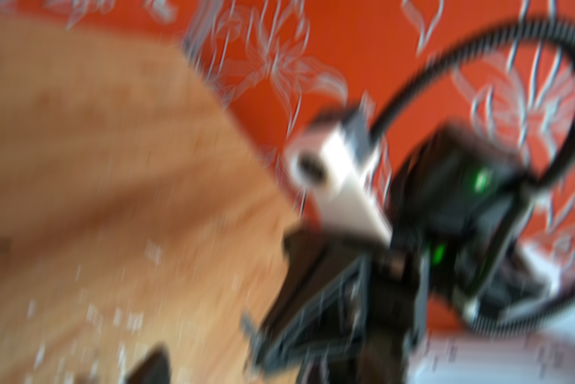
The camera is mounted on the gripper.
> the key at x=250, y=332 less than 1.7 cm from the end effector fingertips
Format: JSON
{"answer": false}
